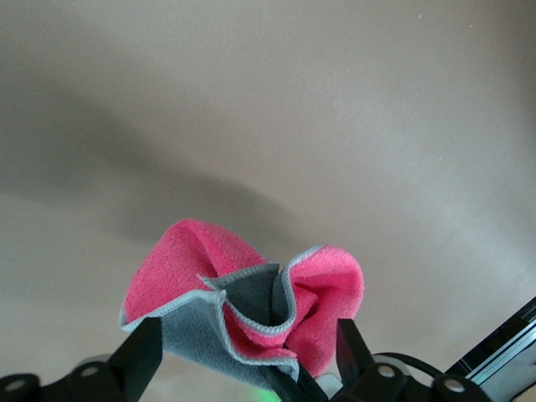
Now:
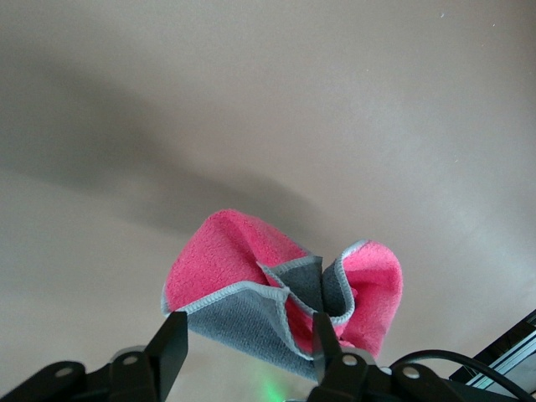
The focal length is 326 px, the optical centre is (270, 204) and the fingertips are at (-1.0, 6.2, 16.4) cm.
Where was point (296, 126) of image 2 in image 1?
[279, 126]
